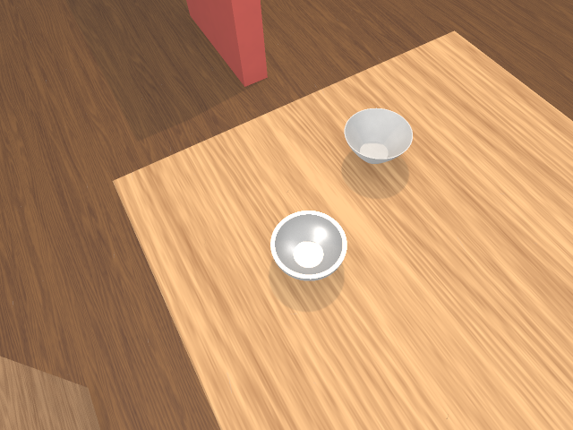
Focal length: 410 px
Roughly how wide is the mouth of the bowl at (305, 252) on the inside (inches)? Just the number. 3
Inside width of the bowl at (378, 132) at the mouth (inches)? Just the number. 3
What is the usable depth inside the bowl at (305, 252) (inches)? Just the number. 1
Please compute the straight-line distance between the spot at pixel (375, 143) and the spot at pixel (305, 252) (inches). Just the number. 8
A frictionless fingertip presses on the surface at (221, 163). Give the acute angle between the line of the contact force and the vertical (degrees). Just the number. 0
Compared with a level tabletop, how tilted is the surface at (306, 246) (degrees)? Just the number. 0
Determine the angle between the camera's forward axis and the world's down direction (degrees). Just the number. 31
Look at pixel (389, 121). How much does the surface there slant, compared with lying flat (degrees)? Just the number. 61
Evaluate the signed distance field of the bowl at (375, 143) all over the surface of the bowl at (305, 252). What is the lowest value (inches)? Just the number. 4
